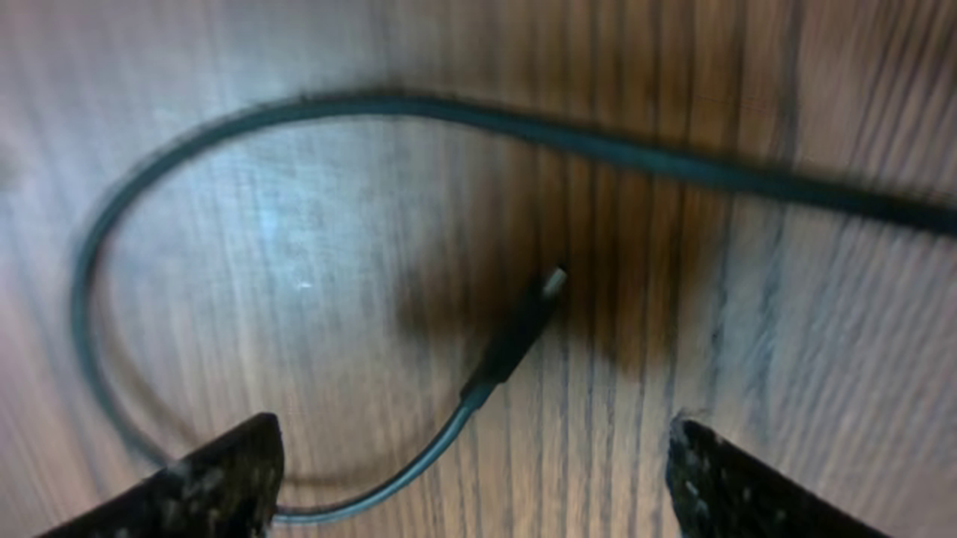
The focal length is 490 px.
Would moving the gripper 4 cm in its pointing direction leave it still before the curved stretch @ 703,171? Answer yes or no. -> No
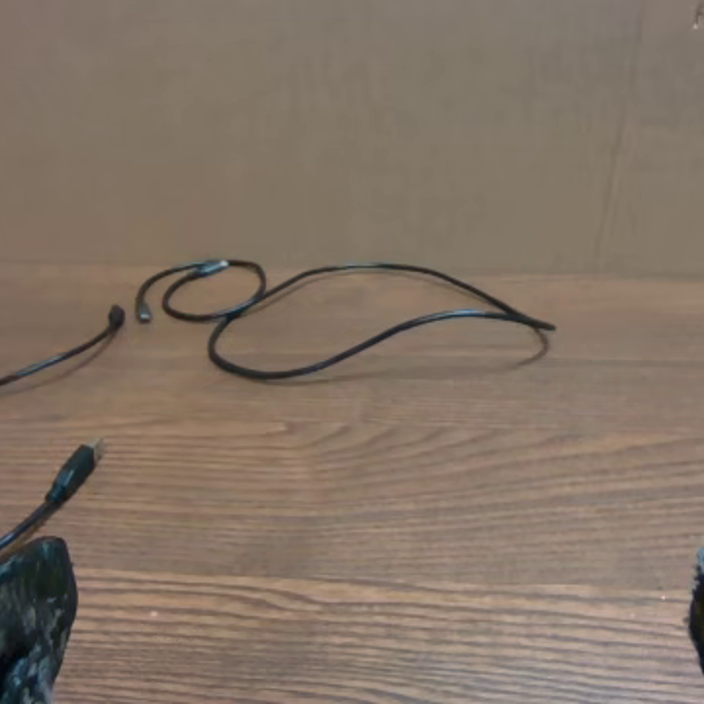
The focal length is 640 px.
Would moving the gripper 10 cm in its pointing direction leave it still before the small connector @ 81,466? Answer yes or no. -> Yes
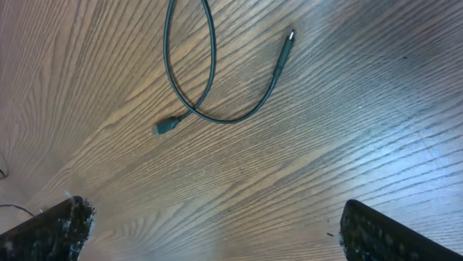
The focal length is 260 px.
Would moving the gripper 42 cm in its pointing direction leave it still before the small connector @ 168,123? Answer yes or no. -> No
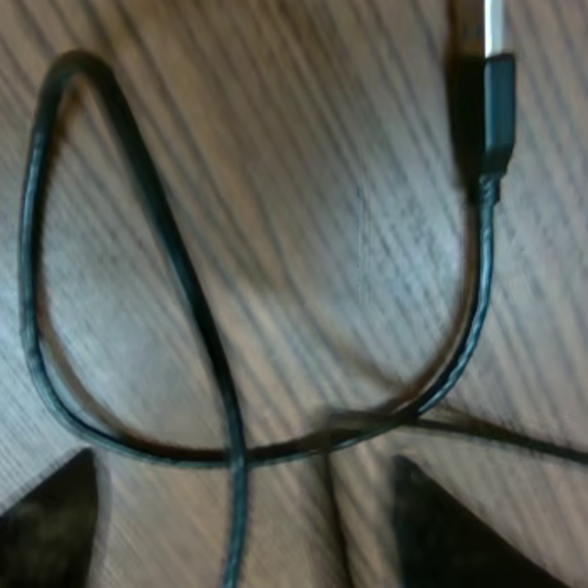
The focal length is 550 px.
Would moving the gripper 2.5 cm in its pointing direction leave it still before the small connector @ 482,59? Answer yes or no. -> Yes
